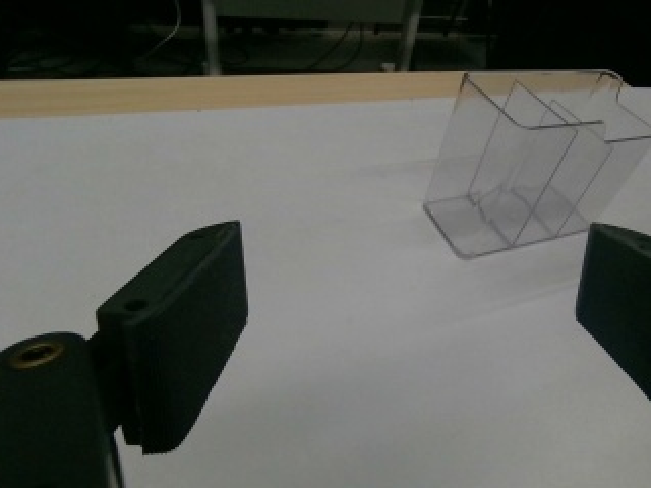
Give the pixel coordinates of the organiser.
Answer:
(531, 161)
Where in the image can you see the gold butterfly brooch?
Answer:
This image doesn't seem to have a gold butterfly brooch in it.
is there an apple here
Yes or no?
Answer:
no
